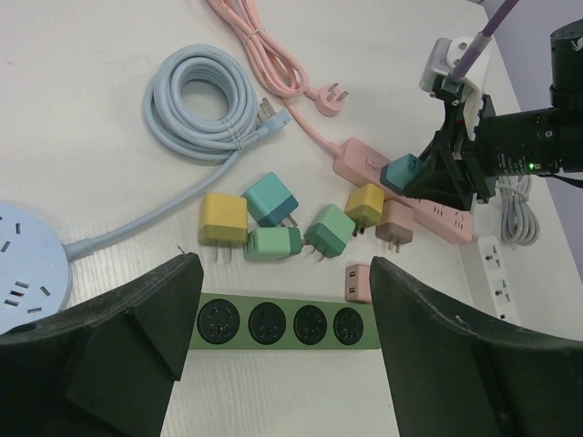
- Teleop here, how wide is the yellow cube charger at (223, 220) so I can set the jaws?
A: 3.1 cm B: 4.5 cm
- B
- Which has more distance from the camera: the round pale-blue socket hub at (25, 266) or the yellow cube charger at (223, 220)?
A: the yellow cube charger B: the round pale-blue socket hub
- A
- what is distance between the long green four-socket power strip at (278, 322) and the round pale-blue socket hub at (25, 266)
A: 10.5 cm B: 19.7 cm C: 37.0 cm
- B
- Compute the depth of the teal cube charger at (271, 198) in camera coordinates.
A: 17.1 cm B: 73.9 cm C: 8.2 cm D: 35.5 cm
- D
